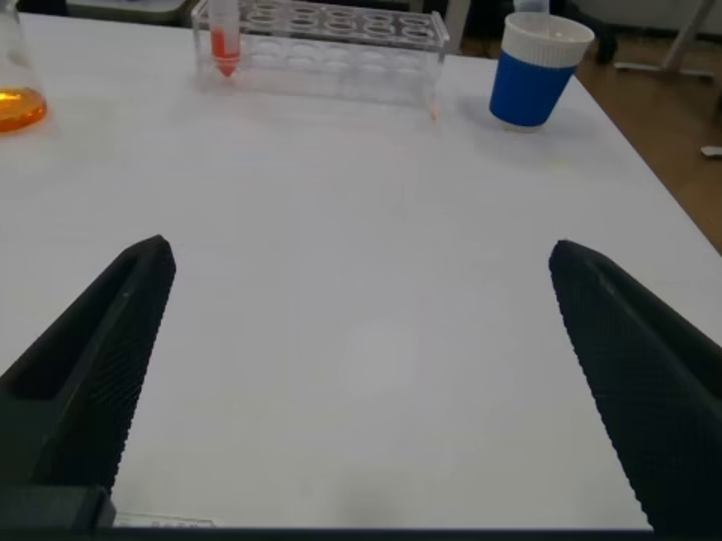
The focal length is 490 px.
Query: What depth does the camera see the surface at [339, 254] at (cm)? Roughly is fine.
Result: 34 centimeters from the camera.
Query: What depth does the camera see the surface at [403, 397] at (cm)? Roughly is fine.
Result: 26 centimeters from the camera.
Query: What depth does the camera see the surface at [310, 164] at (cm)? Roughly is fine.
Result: 41 centimeters from the camera.
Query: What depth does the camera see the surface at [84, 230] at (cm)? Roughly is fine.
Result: 32 centimeters from the camera.
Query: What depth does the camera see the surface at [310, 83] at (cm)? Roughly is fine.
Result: 51 centimeters from the camera.
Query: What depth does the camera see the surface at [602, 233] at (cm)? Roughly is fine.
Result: 39 centimeters from the camera.
